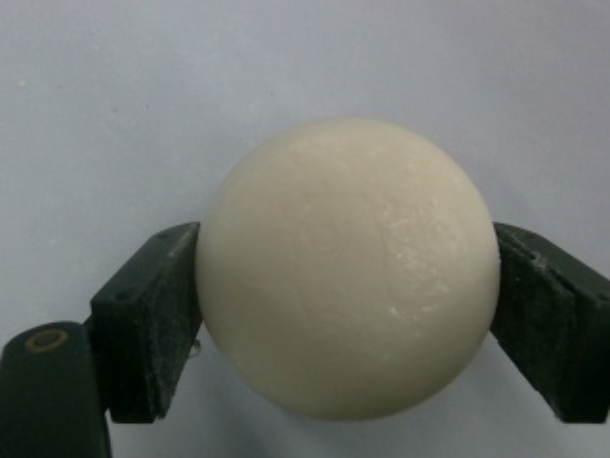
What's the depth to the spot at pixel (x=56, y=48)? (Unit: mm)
119 mm

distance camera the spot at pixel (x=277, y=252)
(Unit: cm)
7.8 cm

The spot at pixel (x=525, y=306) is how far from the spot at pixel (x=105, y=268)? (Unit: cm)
10.8 cm

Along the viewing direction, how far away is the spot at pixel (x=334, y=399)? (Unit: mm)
78 mm

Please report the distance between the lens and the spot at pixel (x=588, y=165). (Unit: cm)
11.2 cm

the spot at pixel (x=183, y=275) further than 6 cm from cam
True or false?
True

